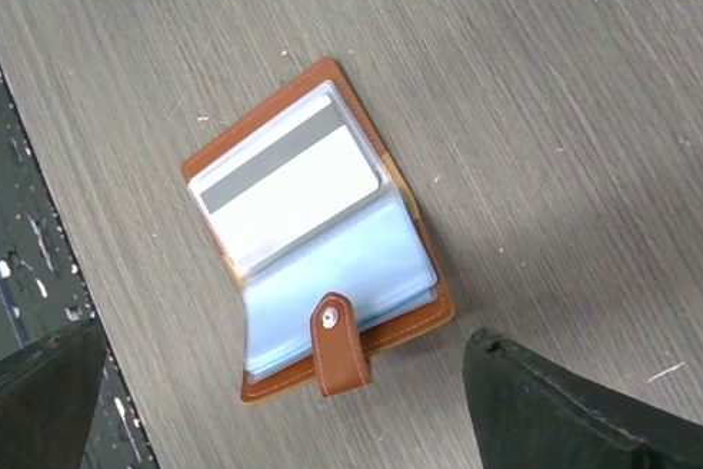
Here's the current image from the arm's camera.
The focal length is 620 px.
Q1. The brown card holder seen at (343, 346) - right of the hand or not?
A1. Yes

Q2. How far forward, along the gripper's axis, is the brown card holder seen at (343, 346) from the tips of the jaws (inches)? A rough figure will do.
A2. 2

